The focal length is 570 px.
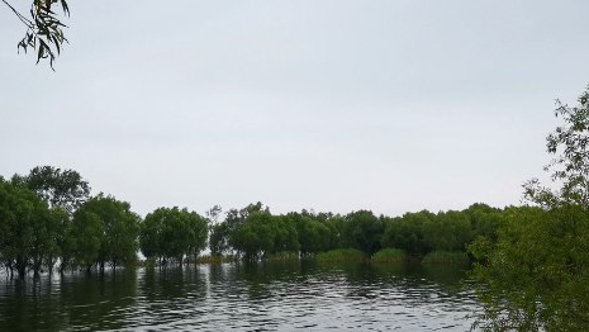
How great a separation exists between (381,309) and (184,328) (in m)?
18.2

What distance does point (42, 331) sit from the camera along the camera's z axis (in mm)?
39725

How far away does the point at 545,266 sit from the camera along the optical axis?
2023 centimetres

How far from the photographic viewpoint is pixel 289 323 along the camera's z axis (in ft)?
139

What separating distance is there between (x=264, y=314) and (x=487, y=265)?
90.0 ft

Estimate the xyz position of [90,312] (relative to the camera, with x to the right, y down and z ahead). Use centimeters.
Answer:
(-1800, 1288, 5043)

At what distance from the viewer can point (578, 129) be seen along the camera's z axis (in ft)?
68.7

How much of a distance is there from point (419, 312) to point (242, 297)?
2252 cm

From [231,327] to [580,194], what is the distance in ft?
89.4

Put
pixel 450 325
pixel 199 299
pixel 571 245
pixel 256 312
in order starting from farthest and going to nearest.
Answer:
pixel 199 299, pixel 256 312, pixel 450 325, pixel 571 245

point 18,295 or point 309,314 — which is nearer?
point 309,314

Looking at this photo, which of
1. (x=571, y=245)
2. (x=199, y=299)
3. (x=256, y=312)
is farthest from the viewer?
(x=199, y=299)

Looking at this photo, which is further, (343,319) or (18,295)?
(18,295)

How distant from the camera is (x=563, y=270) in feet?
67.1

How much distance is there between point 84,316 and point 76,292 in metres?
26.4

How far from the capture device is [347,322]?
1697 inches

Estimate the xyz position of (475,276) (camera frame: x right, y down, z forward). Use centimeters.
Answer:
(731, 446, 2329)

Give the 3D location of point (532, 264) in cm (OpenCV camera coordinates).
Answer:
(873, 359, 2119)

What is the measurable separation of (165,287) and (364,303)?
34.8m

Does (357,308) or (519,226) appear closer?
(519,226)

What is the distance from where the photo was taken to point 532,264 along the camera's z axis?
21.2m

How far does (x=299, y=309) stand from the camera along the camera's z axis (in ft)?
166

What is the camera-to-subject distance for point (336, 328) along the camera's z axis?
40.2 m
